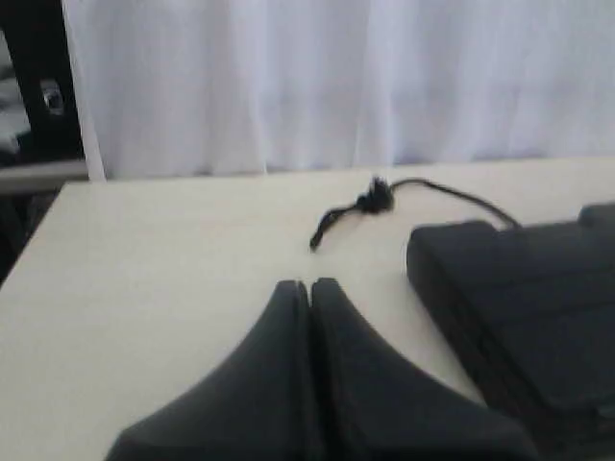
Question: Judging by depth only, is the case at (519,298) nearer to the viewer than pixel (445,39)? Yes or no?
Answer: yes

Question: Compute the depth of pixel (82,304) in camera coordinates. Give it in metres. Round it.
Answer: 0.43 metres from the camera.

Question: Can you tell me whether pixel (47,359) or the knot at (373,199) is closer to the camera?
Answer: Pixel (47,359), it seems.

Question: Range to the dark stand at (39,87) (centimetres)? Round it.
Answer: Looks like 73 centimetres.

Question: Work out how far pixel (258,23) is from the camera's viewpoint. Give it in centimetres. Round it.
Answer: Looks like 58 centimetres.

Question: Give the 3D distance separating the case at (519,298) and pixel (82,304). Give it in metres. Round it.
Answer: 0.37 metres or so.

